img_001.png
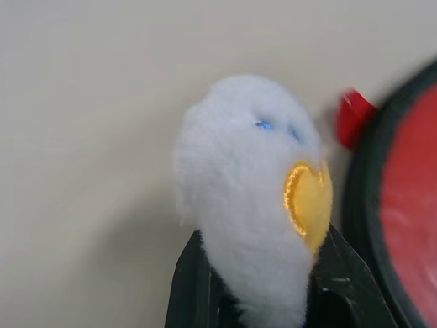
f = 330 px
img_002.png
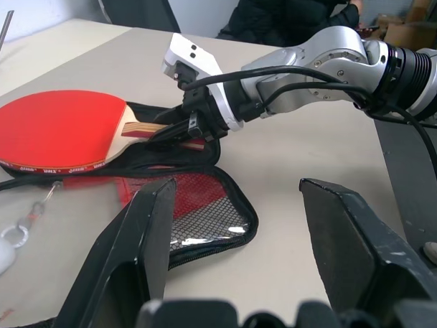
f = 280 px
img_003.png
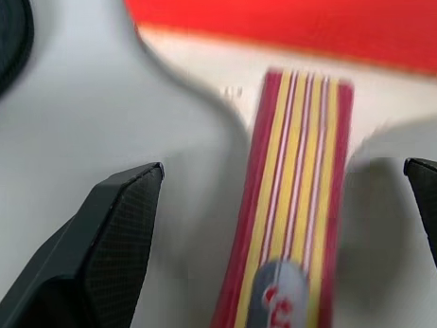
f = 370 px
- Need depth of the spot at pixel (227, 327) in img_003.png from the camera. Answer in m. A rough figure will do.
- About 0.08 m from the camera.
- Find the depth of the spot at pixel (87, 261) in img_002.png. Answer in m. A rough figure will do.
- That's 0.06 m.
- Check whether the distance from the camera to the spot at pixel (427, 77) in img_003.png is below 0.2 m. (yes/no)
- yes
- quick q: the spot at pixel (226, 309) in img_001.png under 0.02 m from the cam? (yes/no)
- no
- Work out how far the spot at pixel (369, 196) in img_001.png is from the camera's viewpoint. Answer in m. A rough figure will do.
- Somewhere near 0.12 m.
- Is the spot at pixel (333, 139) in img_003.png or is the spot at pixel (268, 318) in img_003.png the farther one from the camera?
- My answer is the spot at pixel (333, 139) in img_003.png.
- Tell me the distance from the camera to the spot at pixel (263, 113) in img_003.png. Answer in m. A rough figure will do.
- Around 0.10 m.
